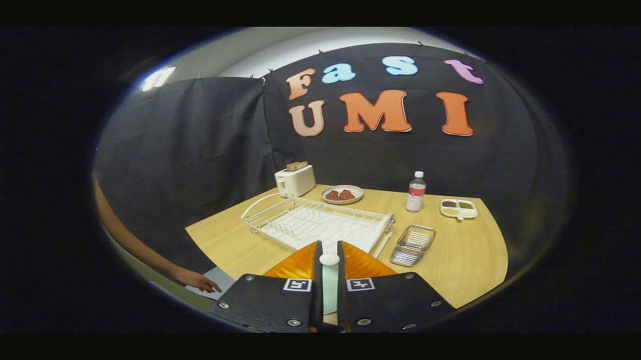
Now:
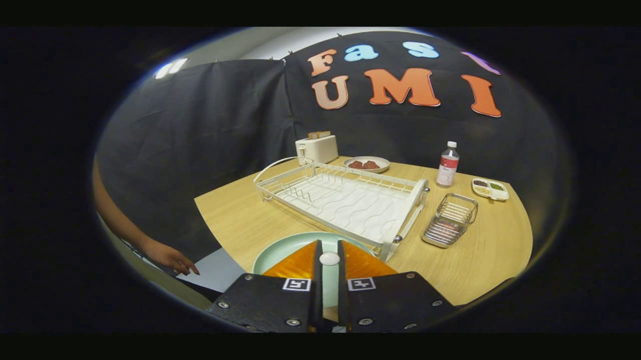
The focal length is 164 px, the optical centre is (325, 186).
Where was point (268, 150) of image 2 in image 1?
[248, 178]
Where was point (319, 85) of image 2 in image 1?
[296, 110]
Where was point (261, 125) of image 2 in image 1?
[240, 151]
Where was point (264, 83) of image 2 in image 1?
[244, 105]
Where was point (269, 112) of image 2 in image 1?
[248, 139]
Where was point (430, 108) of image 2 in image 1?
[402, 133]
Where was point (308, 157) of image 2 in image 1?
[287, 191]
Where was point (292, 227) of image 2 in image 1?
[281, 256]
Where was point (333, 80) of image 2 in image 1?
[310, 105]
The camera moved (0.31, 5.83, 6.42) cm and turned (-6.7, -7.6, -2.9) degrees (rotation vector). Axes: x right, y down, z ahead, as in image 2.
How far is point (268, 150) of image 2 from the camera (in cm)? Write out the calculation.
In image 1: (248, 178)
Lens distortion: too large to triangulate
Depth ≈ 115.9 cm
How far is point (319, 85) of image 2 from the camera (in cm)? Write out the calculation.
In image 1: (296, 110)
Lens distortion: too large to triangulate
Depth ≈ 87.2 cm
